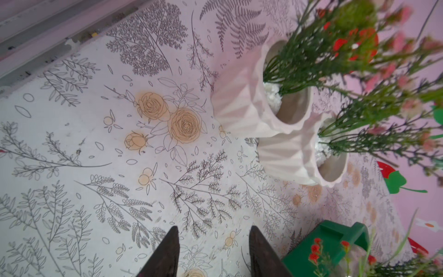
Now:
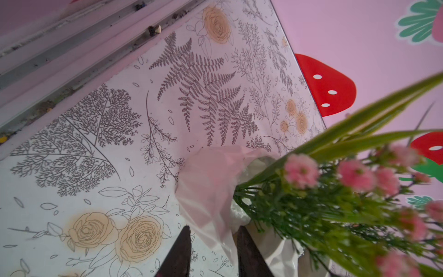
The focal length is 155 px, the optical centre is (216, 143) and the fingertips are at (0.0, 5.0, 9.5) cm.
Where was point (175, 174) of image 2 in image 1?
[211, 84]
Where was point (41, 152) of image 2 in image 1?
[123, 38]
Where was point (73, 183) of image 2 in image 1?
[142, 66]
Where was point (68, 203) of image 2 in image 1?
[138, 80]
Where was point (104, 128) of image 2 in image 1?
[162, 32]
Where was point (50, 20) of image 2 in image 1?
out of view
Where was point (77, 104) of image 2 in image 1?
[145, 9]
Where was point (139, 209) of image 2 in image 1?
[185, 102]
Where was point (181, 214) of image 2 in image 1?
[215, 117]
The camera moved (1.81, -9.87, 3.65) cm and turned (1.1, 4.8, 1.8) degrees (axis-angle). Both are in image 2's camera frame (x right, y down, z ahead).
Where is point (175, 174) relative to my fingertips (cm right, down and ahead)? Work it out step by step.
Match in image 1: (211, 84)
Lens distortion: small, but non-square pixels can throw off triangulation
Depth by eye: about 16.4 cm
Right of the camera: about -4.3 cm
Down from the camera: about 3.1 cm
From the fingertips = (right, down, depth) - fingertips = (-4.3, 3.1, 16.4) - (0.0, 5.0, 9.5) = (-4.3, -1.9, 6.9) cm
Between the fingers? no
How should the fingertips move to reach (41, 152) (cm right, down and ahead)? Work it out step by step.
Match in image 1: (123, 38)
Lens distortion: small
Without the rotation = (123, 38) rotated by (-1.1, -4.8, -1.8) degrees = (102, 40)
Shift in y = 40 - 152 = -112 px
Pixels from centre = 40 - 143 = -103 px
Depth = (focal length * move down - pixels from centre * move ahead) / shift = (155 * (-9.87) - (-103) * 3.65) / (-112) = (-1529.85 - (-375.95)) / (-112) = -1153.9 / (-112) = 10.3 cm
Right of the camera = (x - centre x) * depth / focal length = (41 - 216) * 10.3 / 155 = -11.6 cm
Down from the camera = (y - centre y) * depth / focal length = (152 - 143) * 10.3 / 155 = 0.6 cm
From the fingertips = (right, down, depth) - fingertips = (-11.6, 0.6, 10.3) - (0.0, 5.0, 9.5) = (-11.6, -4.4, 0.8) cm
Between the fingers? no
